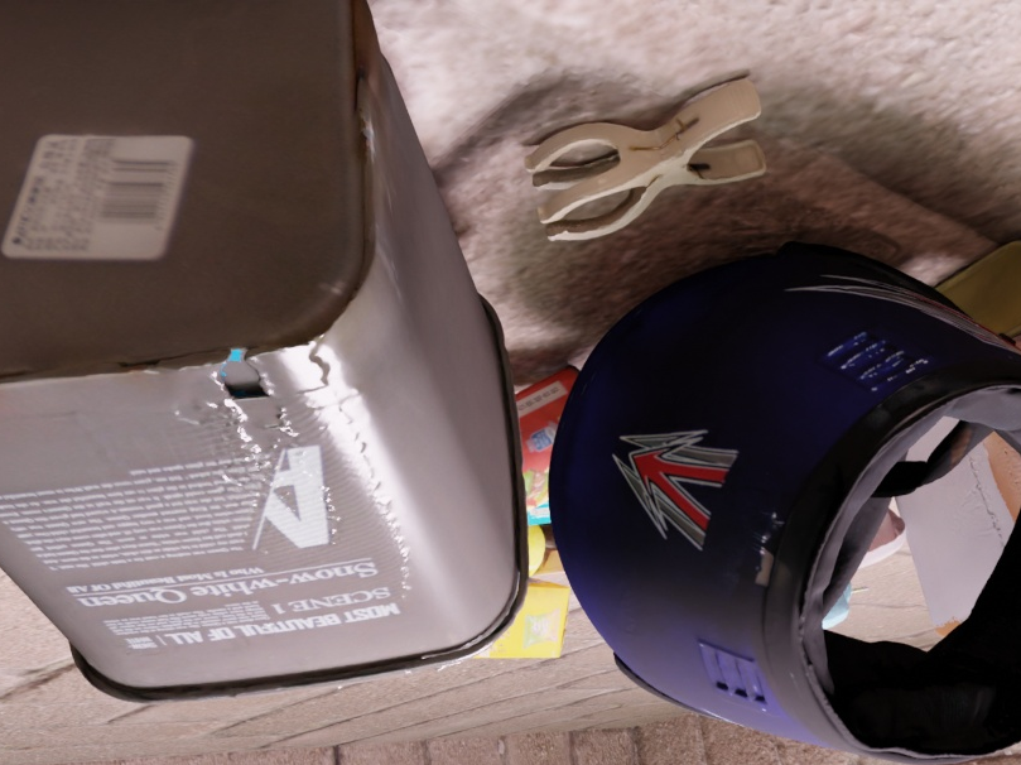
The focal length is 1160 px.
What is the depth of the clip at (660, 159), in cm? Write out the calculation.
Opposite edges: (526, 169), (761, 102)
Actual size ≈ 10.1 cm
Size in pixels = √((761 − 526)² + (169 − 102)²) = 244 px
Distance = focal length × actual size / size in pixels = 1160 × 10.1 / 244 = 48.0 cm
